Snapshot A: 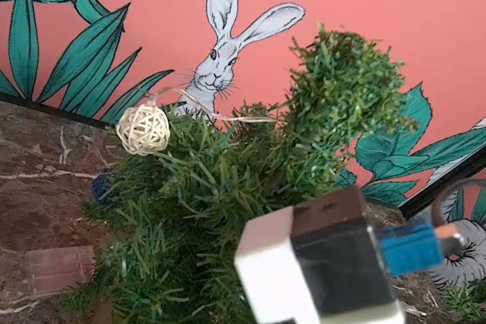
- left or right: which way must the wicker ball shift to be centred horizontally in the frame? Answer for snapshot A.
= right
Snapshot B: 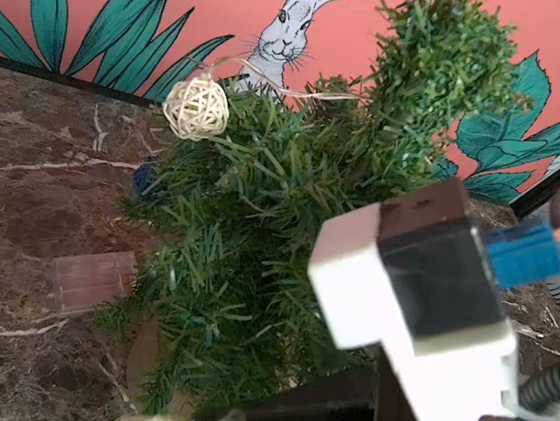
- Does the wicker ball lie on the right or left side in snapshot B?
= left
